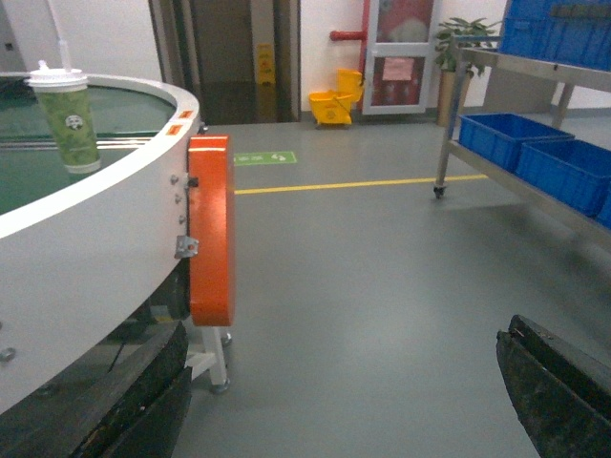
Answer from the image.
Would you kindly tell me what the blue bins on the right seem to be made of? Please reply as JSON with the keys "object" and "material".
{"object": "blue bins", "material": "plastic"}
Which one is farther, camera-wise: pixel (197, 359) or the green cup located at (68, 120)? Tell me briefly.
Probably pixel (197, 359).
How much farther off is pixel (550, 54) than pixel (78, 342)? Use m. Tell me briefly.
My estimate is 1.13 m.
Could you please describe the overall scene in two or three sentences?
This is an indoor work area with a smooth grey floor marked by a yellow line. On the left is a curved white-sided structure with an orange block on its side and a lidded cup on top, while a metal rack with blue bins stands on the right. In the background there are doors, a potted plant and a yellow mop bucket, and the dark tips of a gripper show at the bottom.
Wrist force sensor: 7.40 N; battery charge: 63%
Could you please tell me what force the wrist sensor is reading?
7.40 N
